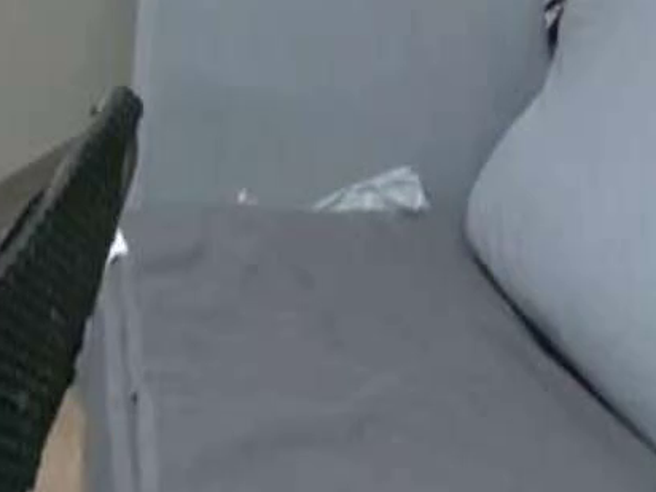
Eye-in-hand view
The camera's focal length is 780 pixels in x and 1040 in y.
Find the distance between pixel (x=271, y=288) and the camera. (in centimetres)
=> 70.5 cm
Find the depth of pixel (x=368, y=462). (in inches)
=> 20.0 in
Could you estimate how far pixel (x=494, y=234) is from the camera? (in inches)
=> 31.8 in
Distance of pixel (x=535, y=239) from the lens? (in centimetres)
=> 73.1 cm
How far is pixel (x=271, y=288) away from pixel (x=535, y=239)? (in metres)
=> 0.253 m
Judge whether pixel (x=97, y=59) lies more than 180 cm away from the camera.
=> Nope
